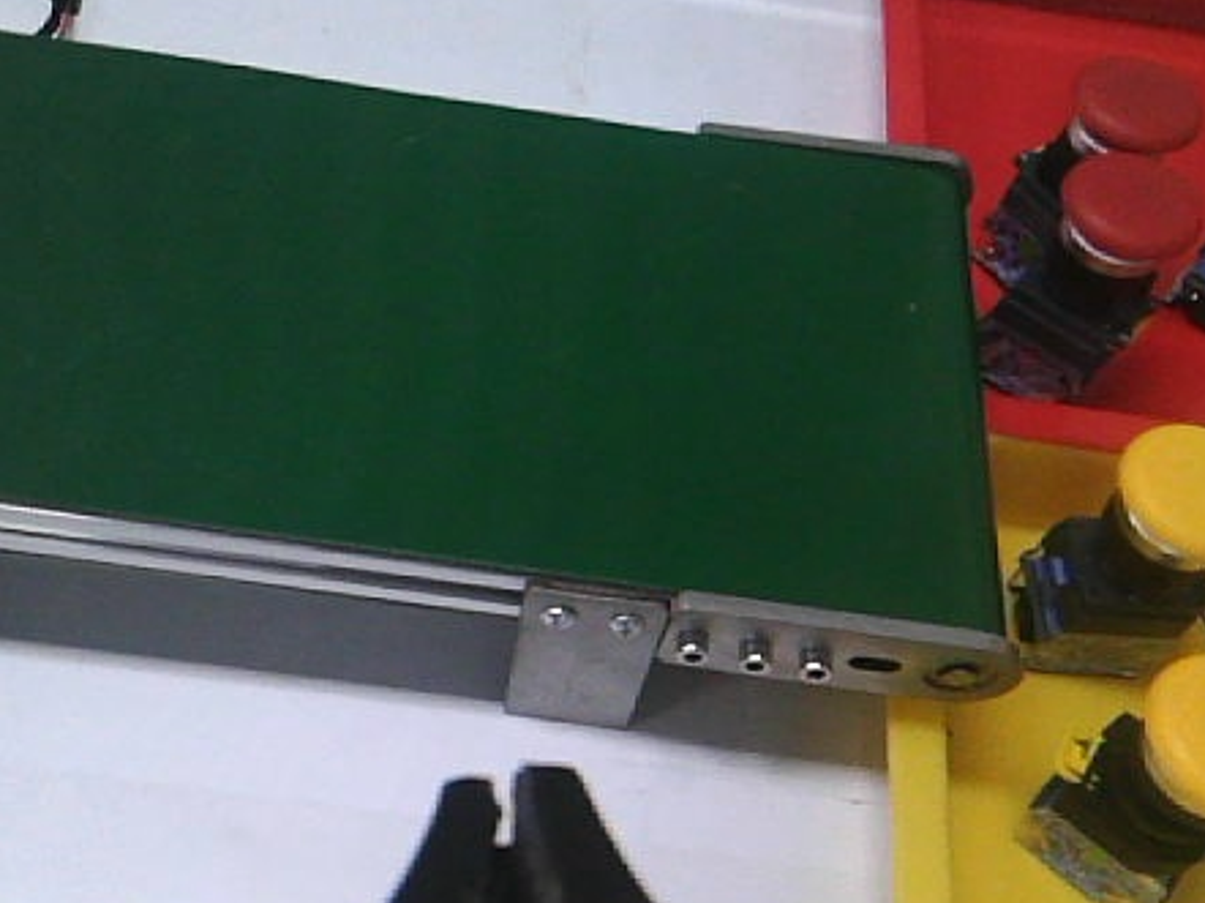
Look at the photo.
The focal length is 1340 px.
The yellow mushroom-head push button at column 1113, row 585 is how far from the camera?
I'd say 33.9 cm.

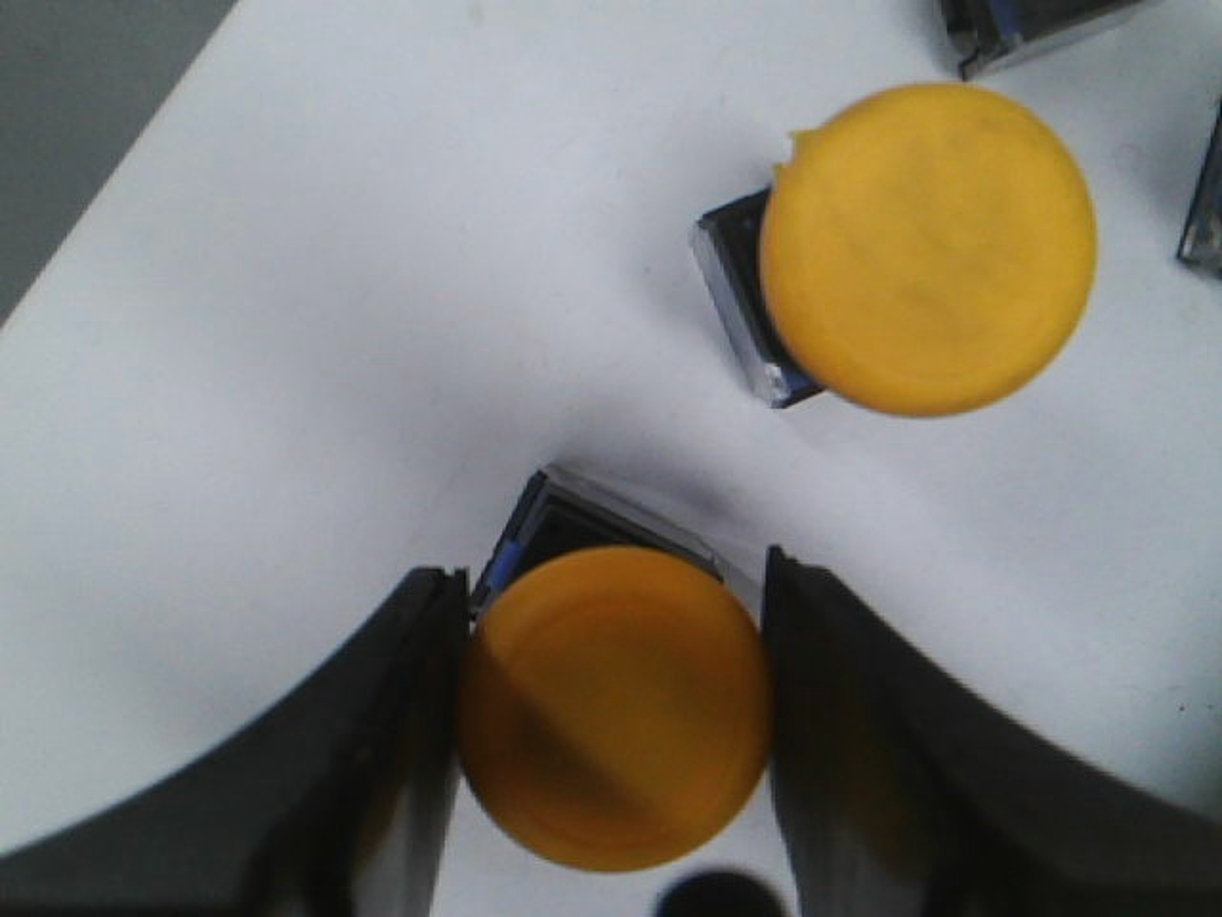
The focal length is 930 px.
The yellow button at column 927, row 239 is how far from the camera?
I'd say 10.7 cm.

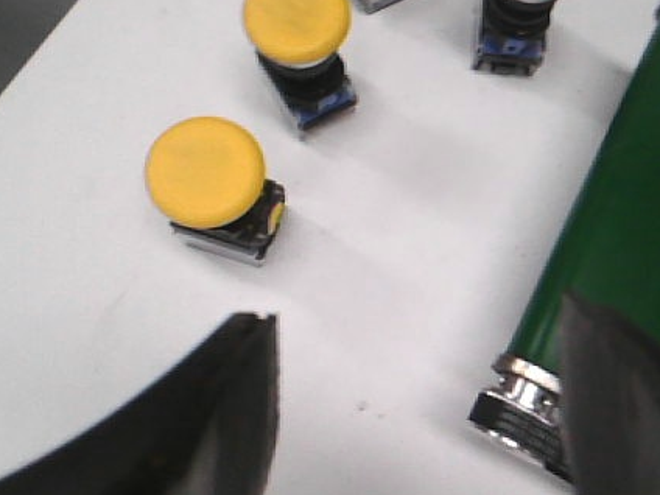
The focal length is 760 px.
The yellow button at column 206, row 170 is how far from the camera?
I'd say 24.9 cm.

